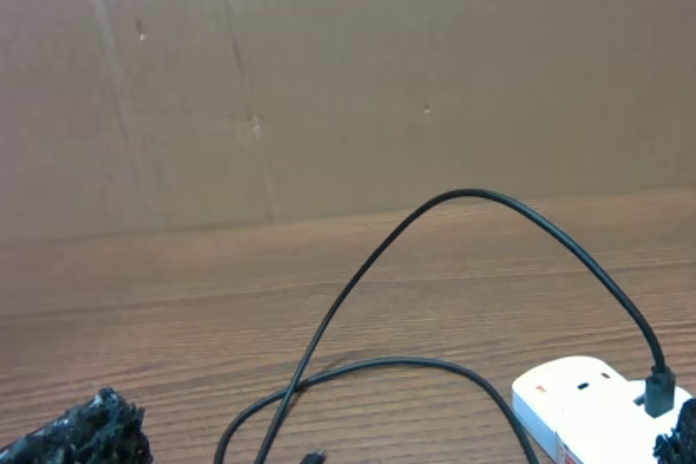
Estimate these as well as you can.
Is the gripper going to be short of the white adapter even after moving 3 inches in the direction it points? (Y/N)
Y.

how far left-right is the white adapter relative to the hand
Right 3.4 inches.

